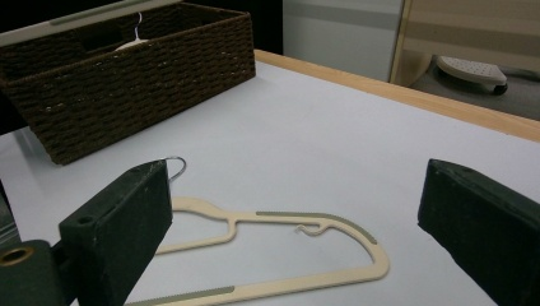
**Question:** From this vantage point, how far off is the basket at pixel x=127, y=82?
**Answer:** Looks like 15.5 in.

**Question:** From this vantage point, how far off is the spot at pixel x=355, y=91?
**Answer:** Looks like 19.1 in.

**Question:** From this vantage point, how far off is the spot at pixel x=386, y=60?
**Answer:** Looks like 57.1 in.

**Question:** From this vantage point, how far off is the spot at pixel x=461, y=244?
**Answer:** Looks like 3.0 in.

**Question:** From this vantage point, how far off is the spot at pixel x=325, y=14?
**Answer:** Looks like 60.3 in.

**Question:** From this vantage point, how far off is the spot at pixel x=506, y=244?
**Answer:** Looks like 2.5 in.

